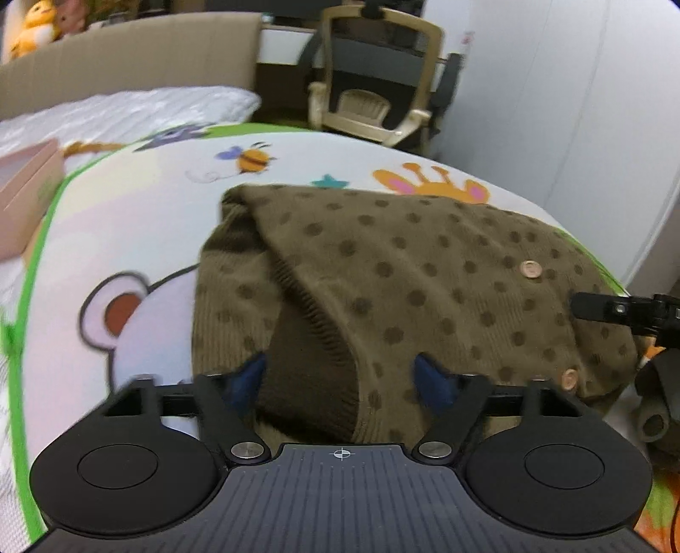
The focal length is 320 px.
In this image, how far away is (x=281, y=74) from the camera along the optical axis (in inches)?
43.99

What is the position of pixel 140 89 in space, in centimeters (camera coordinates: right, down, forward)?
(-79.1, -75.1, 88.9)

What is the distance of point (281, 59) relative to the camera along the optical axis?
40.50 inches

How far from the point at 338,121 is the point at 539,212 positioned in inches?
32.96

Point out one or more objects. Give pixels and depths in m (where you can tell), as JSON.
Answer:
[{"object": "beige padded headboard", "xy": [149, 55], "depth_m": 0.821}, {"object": "pale pink cardboard box", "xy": [21, 192]}]

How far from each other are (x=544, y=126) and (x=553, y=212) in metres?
0.29

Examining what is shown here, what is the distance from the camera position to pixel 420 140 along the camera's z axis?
3.467 ft

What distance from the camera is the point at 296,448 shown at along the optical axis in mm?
61

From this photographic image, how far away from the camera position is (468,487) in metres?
0.05

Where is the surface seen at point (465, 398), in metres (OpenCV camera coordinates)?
(0.034, 0.033, 0.081)

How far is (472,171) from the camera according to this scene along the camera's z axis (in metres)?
1.20

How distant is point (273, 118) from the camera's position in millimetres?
1343

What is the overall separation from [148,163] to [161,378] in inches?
11.24

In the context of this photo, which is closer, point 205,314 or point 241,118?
point 205,314

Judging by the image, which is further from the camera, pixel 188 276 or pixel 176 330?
pixel 188 276

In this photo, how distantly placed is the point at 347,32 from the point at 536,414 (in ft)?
4.17

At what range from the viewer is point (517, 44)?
800 millimetres
